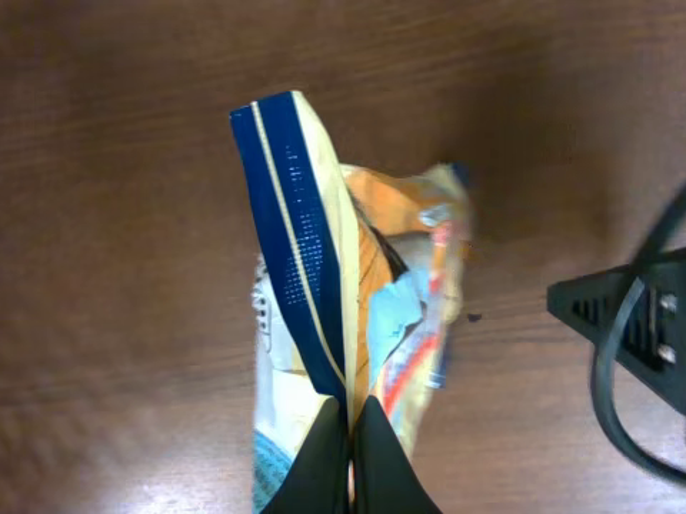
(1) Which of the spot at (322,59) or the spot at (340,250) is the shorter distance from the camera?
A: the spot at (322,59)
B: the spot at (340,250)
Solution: B
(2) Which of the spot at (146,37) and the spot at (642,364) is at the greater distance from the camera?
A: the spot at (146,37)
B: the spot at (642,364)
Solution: A
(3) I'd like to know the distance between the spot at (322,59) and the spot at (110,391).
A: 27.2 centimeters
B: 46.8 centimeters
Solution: A
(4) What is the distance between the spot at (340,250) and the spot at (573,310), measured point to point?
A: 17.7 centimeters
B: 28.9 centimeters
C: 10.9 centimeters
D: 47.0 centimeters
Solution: A
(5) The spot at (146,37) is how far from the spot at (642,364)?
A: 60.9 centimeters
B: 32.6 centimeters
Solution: B
